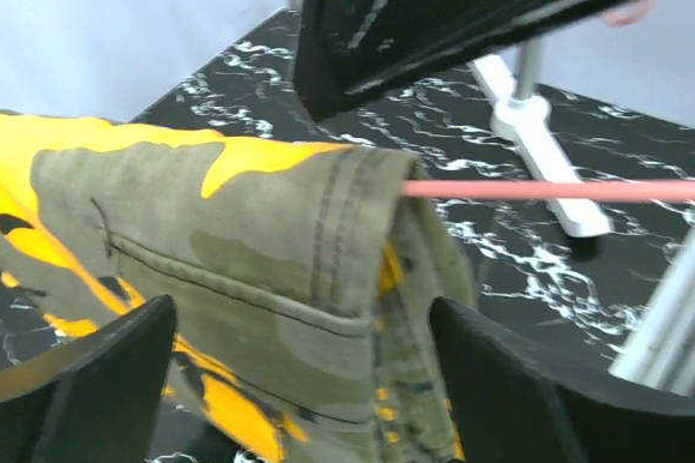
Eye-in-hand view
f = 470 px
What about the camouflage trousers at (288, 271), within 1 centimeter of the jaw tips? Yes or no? No
